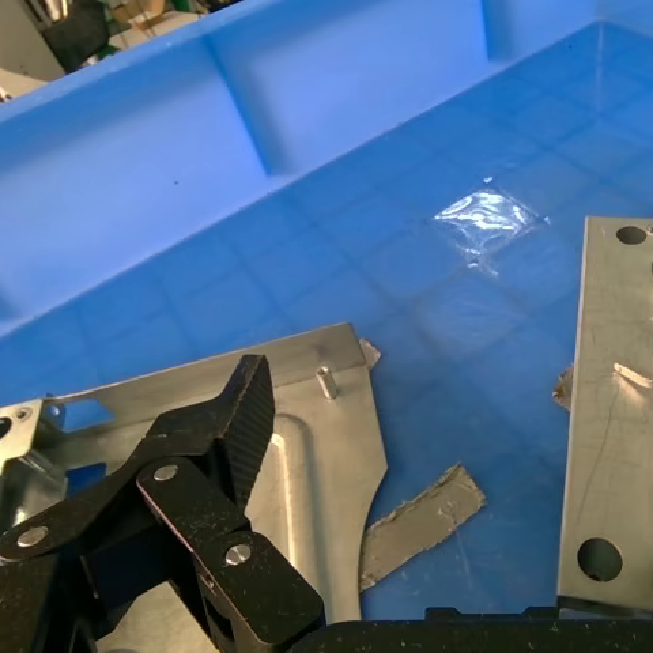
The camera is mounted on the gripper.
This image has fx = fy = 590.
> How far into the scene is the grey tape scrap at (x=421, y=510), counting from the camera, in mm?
149 mm
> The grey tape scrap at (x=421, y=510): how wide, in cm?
1.3 cm
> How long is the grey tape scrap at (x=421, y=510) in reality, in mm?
35 mm
